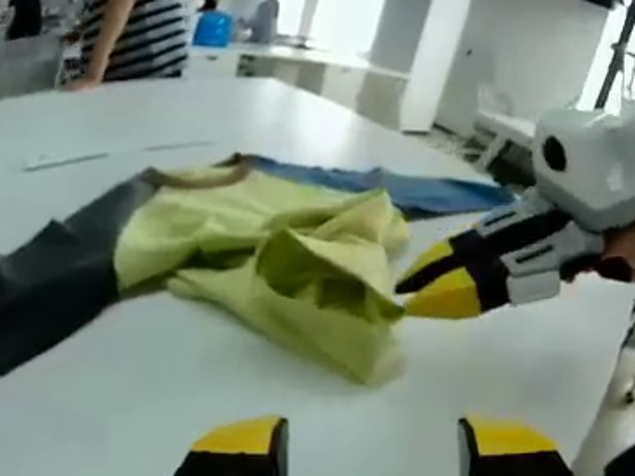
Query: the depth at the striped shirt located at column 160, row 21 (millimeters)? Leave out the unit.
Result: 922
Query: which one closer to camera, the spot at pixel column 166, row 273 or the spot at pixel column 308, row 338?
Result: spot at pixel column 308, row 338
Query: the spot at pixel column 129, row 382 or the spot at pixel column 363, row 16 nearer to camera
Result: spot at pixel column 129, row 382
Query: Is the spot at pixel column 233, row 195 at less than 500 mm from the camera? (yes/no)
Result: Yes
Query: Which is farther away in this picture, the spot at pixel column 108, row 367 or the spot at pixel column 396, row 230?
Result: spot at pixel column 396, row 230
